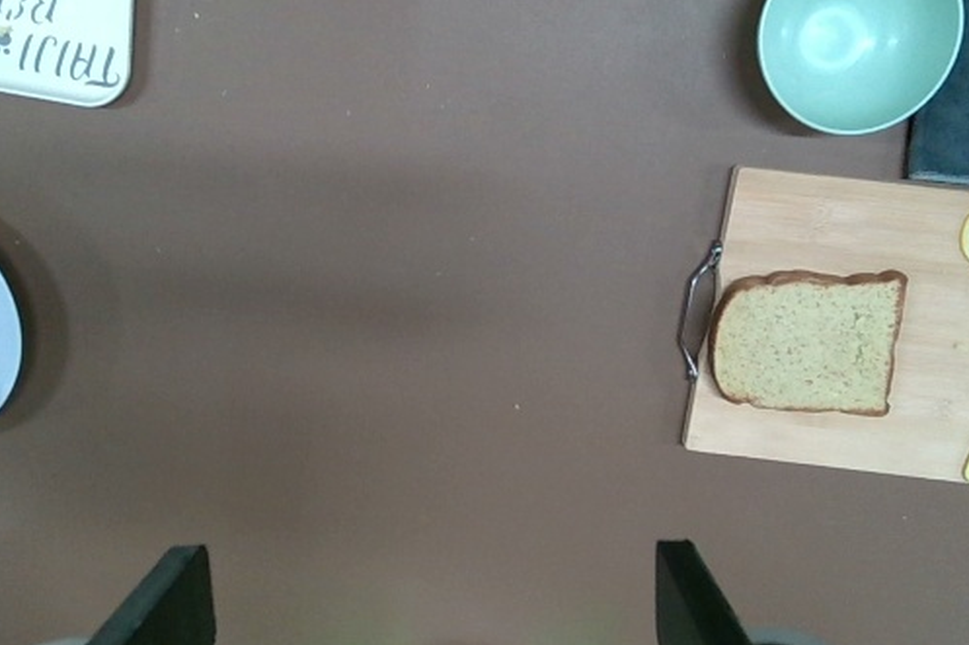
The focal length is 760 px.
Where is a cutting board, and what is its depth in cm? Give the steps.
Position in the image: (786, 219)
Edges: (888, 472), (925, 186)
Apparent span = sqrt((925 - 888)^2 + (472 - 186)^2) = 288 px
True span: about 23.8 cm
Depth = focal length * true span / apparent span = 760 * 23.8 / 288 = 62.8 cm
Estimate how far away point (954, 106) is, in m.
0.556
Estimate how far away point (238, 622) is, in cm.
70.7
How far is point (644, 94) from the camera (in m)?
0.568
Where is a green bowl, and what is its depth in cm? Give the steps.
Position in the image: (860, 24)
Edges: (759, 30), (962, 30)
Apparent span = 962 - 759 = 203 px
True span: about 13.1 cm
Depth = focal length * true span / apparent span = 760 * 13.1 / 203 = 49.0 cm
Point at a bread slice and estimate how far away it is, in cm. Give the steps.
Position in the image: (804, 340)
Edges: (712, 331), (895, 344)
Apparent span = sqrt((895 - 712)^2 + (344 - 331)^2) = 183 px
True span: about 14.9 cm
Depth = focal length * true span / apparent span = 760 * 14.9 / 183 = 61.9 cm
